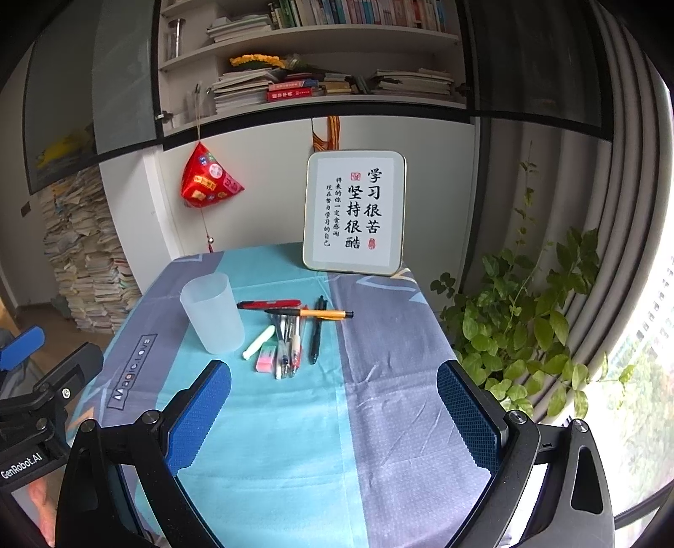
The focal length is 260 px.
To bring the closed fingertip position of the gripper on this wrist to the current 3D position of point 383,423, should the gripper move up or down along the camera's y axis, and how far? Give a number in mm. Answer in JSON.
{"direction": "down", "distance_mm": 109}

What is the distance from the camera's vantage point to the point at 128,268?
903 millimetres

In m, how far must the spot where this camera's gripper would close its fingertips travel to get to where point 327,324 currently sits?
0.258

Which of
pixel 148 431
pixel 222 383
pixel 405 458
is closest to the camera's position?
pixel 148 431

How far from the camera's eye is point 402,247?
0.463 meters

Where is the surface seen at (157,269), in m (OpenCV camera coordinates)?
(-0.659, -0.070, 0.805)

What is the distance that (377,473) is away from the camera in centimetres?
20.2

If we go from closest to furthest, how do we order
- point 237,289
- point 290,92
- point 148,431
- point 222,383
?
point 148,431
point 222,383
point 237,289
point 290,92

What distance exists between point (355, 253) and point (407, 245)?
0.458 metres

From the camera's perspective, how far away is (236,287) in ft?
1.587

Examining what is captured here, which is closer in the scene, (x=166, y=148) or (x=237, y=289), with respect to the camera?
(x=237, y=289)

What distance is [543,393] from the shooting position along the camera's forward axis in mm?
512

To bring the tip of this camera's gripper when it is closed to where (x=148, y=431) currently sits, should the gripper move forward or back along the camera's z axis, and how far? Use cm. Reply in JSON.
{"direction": "back", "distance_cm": 7.3}

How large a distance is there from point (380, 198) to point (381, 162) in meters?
0.072

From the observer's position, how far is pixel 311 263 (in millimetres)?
511

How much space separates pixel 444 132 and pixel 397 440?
0.816 meters

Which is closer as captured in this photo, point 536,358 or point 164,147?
point 536,358

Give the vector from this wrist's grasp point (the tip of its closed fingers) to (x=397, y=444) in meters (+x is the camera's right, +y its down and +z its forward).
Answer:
(0.063, 0.124, 0.098)

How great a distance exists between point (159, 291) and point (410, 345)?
524mm

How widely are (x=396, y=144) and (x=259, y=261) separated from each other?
1.723 ft

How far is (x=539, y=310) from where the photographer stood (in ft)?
1.507

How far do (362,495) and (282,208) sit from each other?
2.511 ft

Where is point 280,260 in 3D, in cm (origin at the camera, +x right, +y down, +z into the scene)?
(-11.9, -5.9, 55.8)

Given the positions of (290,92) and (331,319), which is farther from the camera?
(290,92)

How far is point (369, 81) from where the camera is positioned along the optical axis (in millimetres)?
714

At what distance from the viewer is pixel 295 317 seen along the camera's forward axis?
1.250ft

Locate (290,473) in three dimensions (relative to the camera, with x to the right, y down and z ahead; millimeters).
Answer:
(-43, 182, 206)
